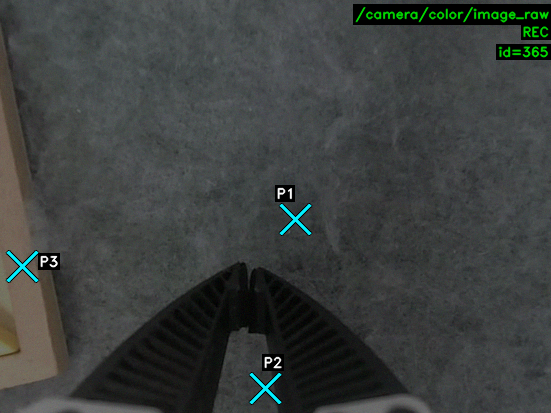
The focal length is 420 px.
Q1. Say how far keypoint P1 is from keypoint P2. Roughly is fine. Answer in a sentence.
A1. The segment joining keypoint P1 and keypoint P2 has a length of 6 centimeters.

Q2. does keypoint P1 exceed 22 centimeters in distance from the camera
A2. no

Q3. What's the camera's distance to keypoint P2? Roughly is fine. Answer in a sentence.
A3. In this image, the depth of keypoint P2 is roughly 15 centimeters.

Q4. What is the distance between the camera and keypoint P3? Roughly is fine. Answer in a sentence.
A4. In this image, the depth of keypoint P3 is roughly 13 centimeters.

